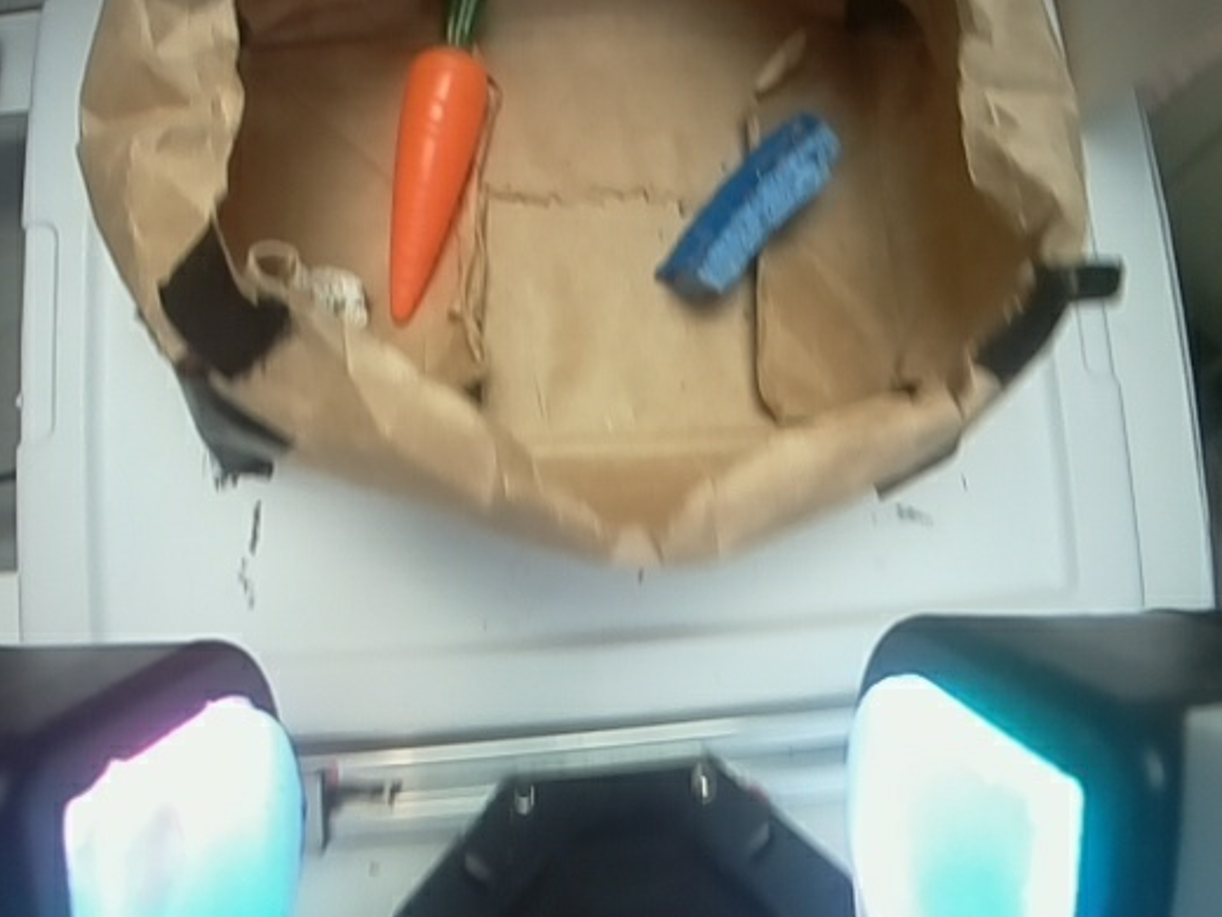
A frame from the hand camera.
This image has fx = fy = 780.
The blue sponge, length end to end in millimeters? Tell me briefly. Roughly 75 mm.
